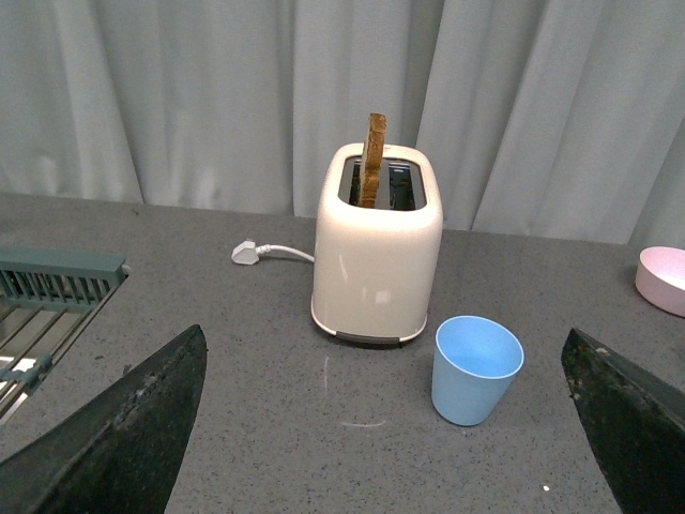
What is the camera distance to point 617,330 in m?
0.540

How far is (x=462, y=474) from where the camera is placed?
369 millimetres

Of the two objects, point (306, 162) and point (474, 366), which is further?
point (306, 162)

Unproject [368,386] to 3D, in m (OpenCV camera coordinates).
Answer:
(0.028, 0.127, 0.444)

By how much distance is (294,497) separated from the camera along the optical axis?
0.344 metres

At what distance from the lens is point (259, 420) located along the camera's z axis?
0.401 metres

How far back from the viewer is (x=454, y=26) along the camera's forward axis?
55.8 centimetres

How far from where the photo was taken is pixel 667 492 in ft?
0.235

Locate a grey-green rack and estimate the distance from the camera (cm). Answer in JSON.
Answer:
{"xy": [54, 283], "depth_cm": 60.2}

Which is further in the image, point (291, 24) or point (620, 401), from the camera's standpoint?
point (291, 24)

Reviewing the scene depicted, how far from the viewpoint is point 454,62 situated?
1.909ft

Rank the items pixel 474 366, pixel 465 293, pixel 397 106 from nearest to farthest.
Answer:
pixel 474 366, pixel 465 293, pixel 397 106

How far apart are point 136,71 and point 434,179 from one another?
48.7 centimetres

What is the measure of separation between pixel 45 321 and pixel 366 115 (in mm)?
536

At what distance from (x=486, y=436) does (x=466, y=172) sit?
42.1 cm

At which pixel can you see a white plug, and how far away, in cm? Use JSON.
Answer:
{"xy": [248, 252], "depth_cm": 60.5}

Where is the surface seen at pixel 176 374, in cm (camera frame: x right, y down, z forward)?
(-3.2, 2.2, 8.3)

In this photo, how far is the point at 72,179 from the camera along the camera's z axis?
751mm

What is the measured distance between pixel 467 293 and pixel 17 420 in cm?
52.0
